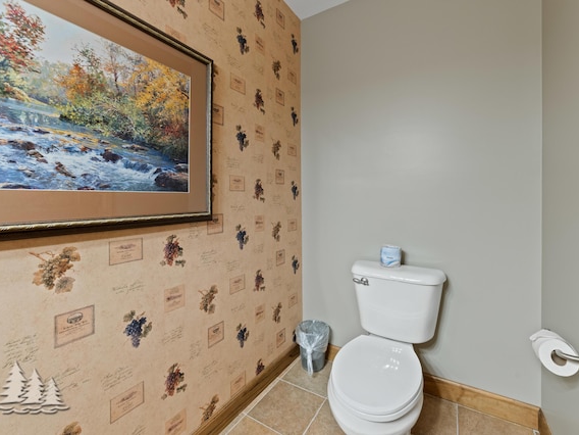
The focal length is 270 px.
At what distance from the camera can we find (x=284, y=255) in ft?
6.02

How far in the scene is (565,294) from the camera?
1037 mm

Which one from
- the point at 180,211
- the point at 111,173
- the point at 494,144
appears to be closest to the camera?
the point at 111,173

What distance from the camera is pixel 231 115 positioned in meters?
1.38

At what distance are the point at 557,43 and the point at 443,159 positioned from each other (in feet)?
2.01

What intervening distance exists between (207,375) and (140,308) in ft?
1.70

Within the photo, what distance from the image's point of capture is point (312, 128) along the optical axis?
1.92m

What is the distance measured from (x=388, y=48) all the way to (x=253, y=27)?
0.81 meters

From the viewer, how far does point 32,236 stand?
2.49 feet

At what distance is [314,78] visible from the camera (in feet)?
6.24

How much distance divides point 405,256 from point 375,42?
1.33 metres

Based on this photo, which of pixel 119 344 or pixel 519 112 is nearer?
pixel 119 344

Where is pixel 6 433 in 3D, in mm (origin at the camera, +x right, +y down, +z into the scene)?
(-751, 573, 736)

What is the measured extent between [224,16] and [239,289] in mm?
1375

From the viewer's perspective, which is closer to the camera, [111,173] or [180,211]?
[111,173]

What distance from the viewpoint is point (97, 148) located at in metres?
0.88

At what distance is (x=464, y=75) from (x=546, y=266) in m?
1.04

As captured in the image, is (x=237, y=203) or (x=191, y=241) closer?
(x=191, y=241)

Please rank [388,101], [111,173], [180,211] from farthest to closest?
[388,101]
[180,211]
[111,173]

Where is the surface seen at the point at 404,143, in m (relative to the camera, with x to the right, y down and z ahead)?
(0.68, -0.44, 1.58)

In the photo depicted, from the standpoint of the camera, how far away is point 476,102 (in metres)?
1.40

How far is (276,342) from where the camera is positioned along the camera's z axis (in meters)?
1.77

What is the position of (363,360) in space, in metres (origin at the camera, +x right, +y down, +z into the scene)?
(0.35, 0.68, 1.28)
